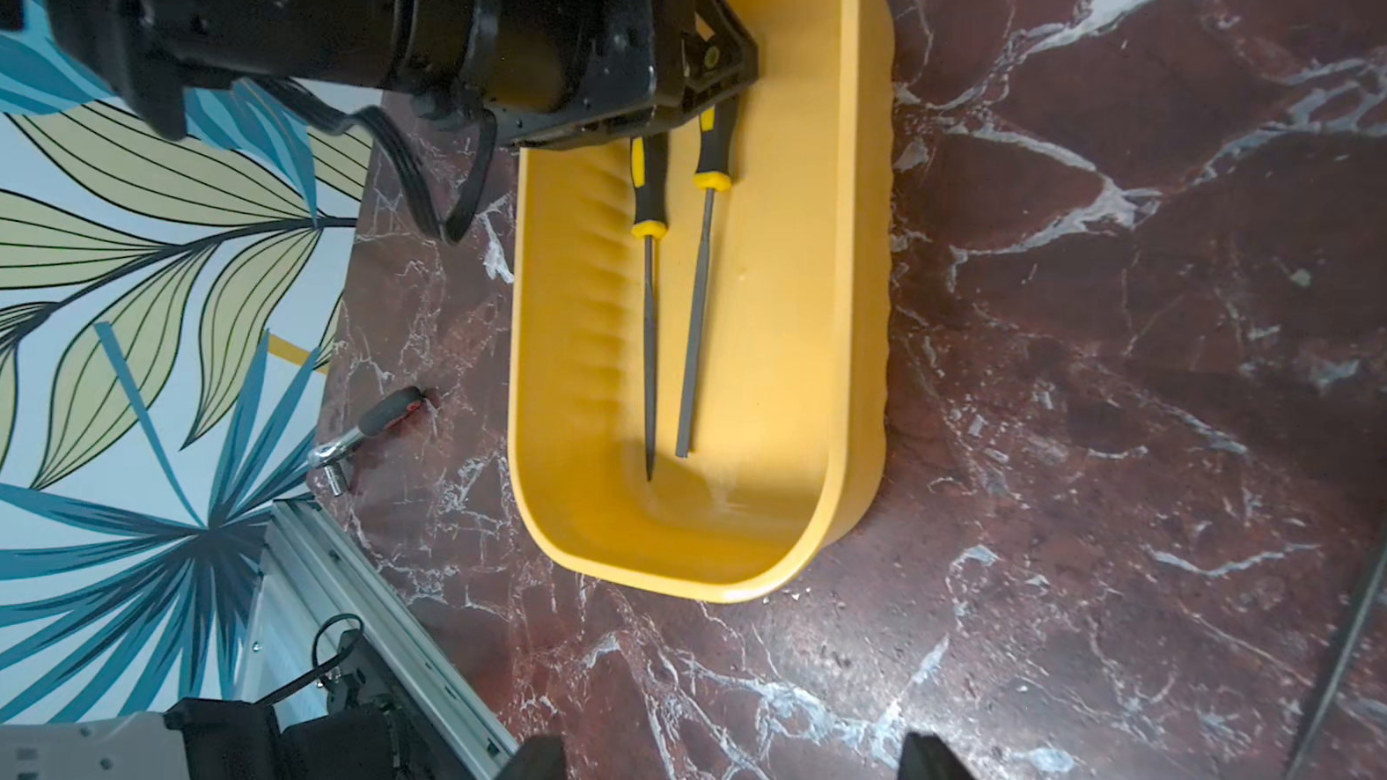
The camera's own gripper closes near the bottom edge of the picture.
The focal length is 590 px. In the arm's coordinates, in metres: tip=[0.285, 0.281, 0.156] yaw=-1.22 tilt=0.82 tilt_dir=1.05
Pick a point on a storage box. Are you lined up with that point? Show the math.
Storage box: at (853, 271)
Going straight down, the gripper lands at: (962, 625)
Gap right in the picture ≈ -0.009 m
Gap up in the picture ≈ 0.103 m
Picture right, in the arm's axes = (cos(yaw), sin(yaw)) = (cos(-1.22), sin(-1.22)) = (0.344, -0.939)
Picture up, in the arm's axes = (-sin(yaw), cos(yaw)) = (0.939, 0.344)
Move = gap right · picture right + gap up · picture up = -0.009 · (0.344, -0.939) + 0.103 · (0.939, 0.344) = (0.094, 0.044) m
New position = tip + move = (0.285, 0.281) + (0.094, 0.044) = (0.379, 0.325) m
Distance to move = √(0.094² + 0.044²) = 0.104 m
Lined up (within 0.02 m)? 0.104 ≥ 0.02, so no
